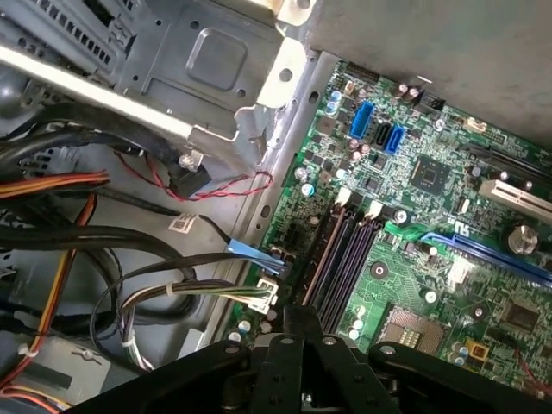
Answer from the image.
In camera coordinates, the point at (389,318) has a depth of 23 centimetres.
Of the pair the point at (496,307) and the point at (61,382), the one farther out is the point at (496,307).
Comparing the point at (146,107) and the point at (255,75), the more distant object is the point at (255,75).
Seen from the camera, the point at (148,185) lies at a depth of 23 centimetres.
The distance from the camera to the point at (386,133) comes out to 22 centimetres.
